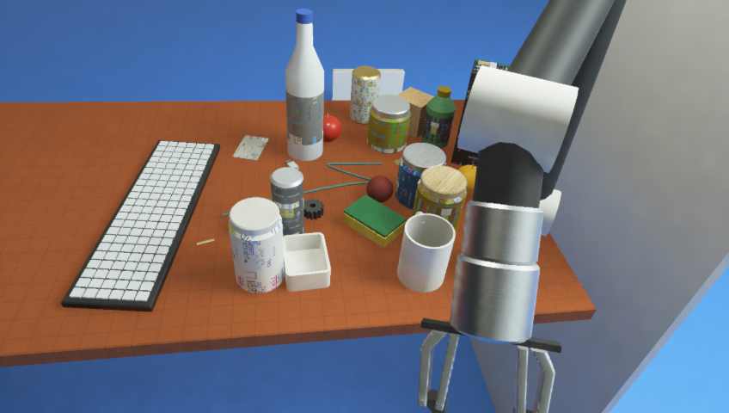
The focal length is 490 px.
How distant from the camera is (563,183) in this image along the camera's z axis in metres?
1.164

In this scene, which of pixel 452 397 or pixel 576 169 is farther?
pixel 452 397

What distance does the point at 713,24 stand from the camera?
744 mm

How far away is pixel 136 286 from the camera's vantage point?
2.456 ft

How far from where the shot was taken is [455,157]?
42.30 inches

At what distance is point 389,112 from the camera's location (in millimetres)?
1029

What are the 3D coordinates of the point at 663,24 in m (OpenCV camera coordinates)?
(0.510, -0.310, 0.842)

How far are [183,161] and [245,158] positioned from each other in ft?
0.406

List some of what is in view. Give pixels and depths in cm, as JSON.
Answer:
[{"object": "tray", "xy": [306, 260], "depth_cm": 83.3}, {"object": "ball", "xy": [380, 188], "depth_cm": 93.0}, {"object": "gear", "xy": [313, 209], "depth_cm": 90.9}, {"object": "sponge", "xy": [374, 220], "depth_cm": 87.8}]

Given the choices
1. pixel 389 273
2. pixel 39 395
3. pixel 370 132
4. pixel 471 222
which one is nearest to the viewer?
pixel 471 222

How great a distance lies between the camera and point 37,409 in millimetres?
1505

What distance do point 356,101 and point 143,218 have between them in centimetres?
53.4

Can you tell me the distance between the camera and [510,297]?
1.238ft

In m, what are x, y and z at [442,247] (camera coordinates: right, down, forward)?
(0.117, 0.061, 0.740)

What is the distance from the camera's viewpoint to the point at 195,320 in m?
0.730

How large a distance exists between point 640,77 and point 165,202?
0.895 metres

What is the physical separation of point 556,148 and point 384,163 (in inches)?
27.86

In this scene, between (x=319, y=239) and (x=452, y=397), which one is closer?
(x=319, y=239)
